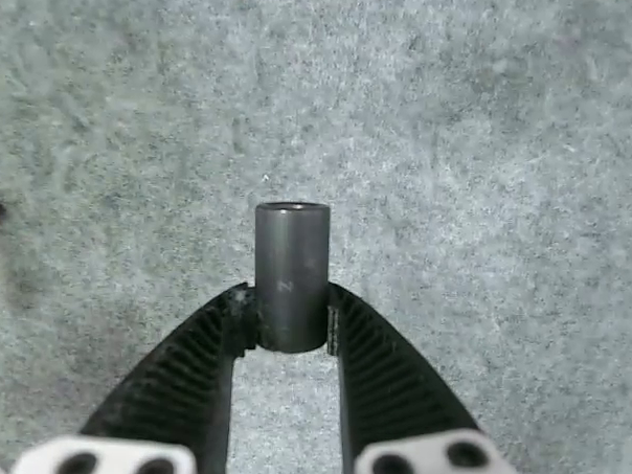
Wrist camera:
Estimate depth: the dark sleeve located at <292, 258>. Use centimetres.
approx. 11.8 centimeters
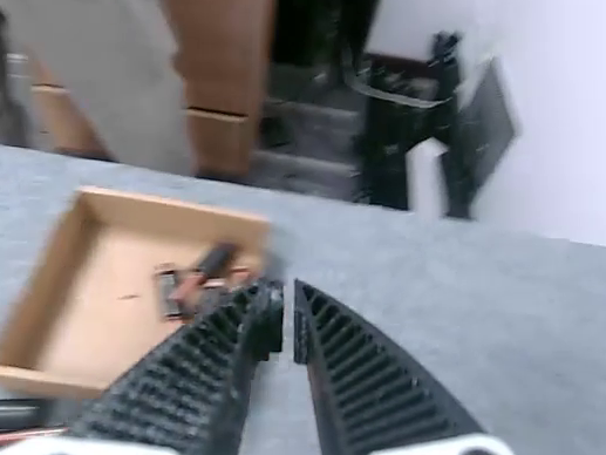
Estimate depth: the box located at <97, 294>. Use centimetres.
approx. 41.2 centimeters
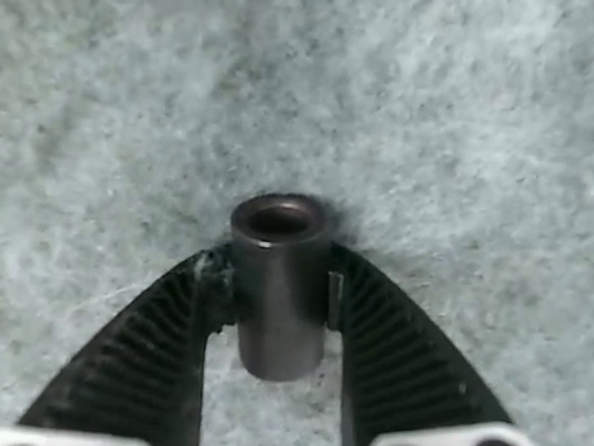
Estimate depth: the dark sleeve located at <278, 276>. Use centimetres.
approx. 10.4 centimeters
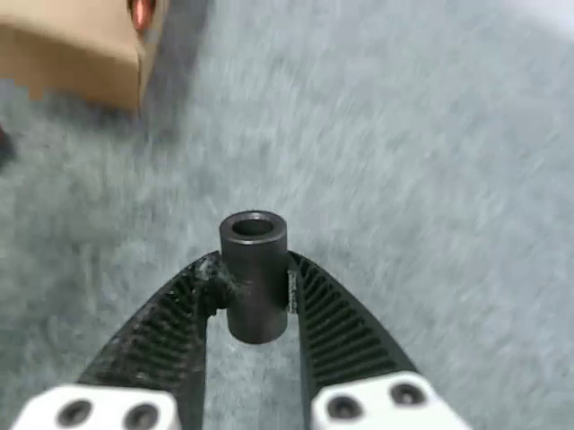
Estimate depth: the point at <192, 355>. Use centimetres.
approx. 9.0 centimeters
